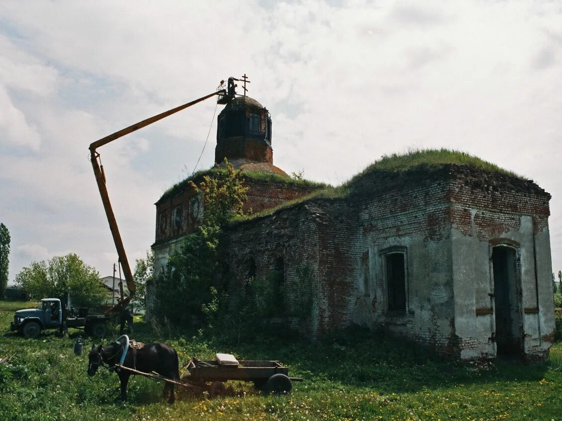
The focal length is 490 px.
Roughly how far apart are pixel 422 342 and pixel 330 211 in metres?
4.71

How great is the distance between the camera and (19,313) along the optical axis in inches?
807

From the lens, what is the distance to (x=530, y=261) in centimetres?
1388

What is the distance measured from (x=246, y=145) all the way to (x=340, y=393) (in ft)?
61.8

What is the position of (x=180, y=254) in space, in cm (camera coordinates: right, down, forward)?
(-425, 186, 2111)

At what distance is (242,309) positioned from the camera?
649 inches

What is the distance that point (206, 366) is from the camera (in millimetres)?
8995

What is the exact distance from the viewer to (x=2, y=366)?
32.0 feet

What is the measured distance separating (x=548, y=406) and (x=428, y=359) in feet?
11.7

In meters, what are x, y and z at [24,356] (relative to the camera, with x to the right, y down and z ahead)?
(-6.47, 3.70, 12.59)

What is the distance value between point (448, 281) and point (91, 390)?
330 inches

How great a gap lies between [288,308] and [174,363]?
693cm

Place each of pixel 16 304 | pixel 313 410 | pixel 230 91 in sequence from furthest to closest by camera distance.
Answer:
pixel 16 304, pixel 230 91, pixel 313 410

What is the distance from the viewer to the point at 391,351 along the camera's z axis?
490 inches

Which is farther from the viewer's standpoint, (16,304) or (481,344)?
(16,304)

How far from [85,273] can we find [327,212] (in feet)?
148

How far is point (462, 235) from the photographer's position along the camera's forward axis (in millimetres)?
12409

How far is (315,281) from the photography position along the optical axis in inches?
581

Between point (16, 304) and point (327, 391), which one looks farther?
point (16, 304)

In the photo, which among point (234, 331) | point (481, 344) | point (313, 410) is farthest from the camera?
point (234, 331)

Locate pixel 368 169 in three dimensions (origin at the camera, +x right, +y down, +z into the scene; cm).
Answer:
(277, -130, 1554)

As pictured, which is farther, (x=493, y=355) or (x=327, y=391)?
(x=493, y=355)

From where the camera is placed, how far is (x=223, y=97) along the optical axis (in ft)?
87.3
